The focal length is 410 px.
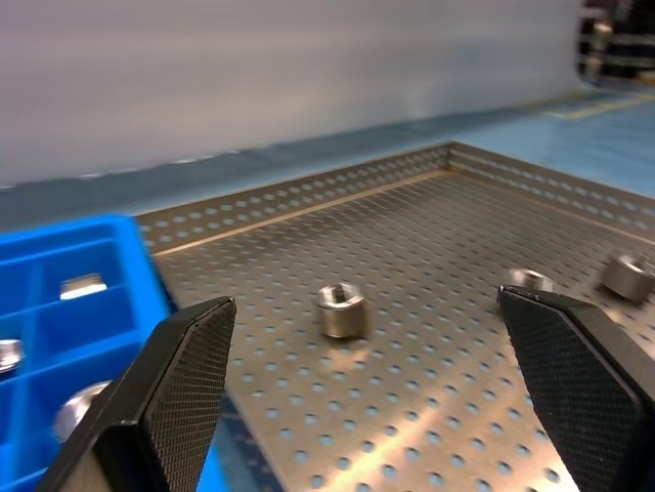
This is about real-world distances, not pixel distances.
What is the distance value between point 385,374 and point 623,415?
19.0 centimetres

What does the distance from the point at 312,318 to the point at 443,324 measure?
92mm

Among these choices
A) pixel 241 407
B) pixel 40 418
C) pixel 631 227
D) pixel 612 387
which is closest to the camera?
pixel 612 387

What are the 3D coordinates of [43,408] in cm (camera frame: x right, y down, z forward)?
(-13.0, 7.3, 18.1)

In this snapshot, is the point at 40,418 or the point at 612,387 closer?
the point at 612,387

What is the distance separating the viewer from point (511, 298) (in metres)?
0.100

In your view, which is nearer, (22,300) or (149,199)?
(22,300)

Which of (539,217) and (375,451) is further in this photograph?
(539,217)

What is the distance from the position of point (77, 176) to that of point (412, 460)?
1.665 ft

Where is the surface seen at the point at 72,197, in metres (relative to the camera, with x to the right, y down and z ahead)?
(-0.289, -0.056, 0.448)

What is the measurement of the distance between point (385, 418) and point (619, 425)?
0.169 m

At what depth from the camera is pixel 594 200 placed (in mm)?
416

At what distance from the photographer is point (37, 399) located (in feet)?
0.584

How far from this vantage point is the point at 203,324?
0.270 ft

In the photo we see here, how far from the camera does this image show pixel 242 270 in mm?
338

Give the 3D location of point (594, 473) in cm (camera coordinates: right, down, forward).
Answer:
(4.5, 3.9, 6.8)

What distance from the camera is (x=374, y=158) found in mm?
488

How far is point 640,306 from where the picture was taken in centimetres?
30.2

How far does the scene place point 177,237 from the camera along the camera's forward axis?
0.371 meters

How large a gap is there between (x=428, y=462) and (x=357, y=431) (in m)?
0.038

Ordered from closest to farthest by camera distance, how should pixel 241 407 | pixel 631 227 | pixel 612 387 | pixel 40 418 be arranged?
pixel 612 387 < pixel 40 418 < pixel 241 407 < pixel 631 227

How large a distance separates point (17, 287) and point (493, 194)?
1.503 feet

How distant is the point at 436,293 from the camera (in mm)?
312
